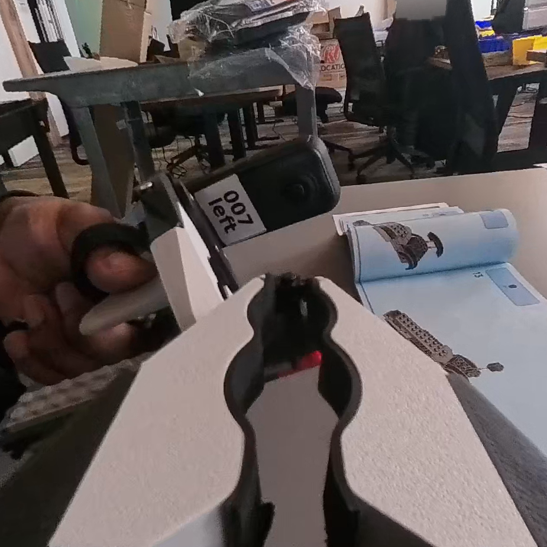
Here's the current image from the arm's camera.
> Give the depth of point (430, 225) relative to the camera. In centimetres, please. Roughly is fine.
About 38 centimetres
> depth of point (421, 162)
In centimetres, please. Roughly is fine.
About 382 centimetres
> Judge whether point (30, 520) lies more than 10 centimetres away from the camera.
Nope
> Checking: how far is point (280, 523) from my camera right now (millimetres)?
About 198 millimetres
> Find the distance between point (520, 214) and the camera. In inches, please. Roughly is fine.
About 19 inches
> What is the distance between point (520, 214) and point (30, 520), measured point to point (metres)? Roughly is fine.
About 0.51 metres
